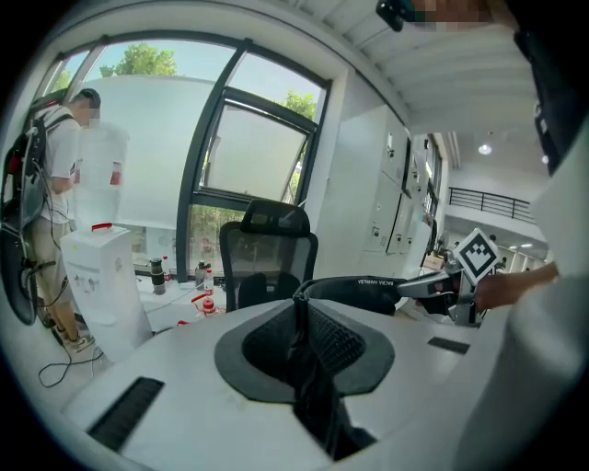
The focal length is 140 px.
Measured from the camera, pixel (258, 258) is 64.4 cm away.
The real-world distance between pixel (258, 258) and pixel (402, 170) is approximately 103.5 cm.
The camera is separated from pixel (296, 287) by 68.5 cm.
